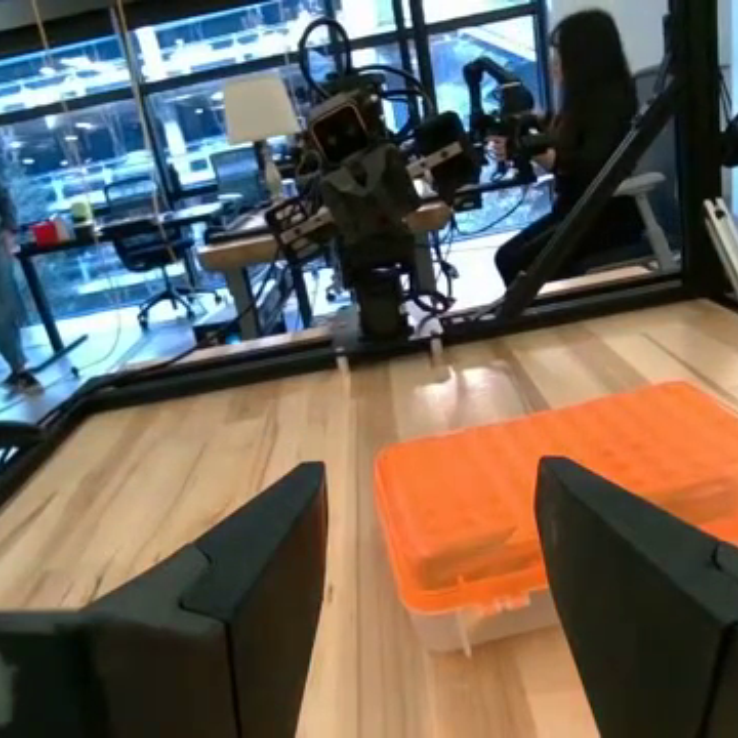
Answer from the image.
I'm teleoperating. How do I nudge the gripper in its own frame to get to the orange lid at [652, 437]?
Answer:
13.7 centimeters right, 9.8 centimeters down, 22.9 centimeters forward.
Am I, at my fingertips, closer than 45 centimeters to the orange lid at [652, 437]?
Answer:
Yes.
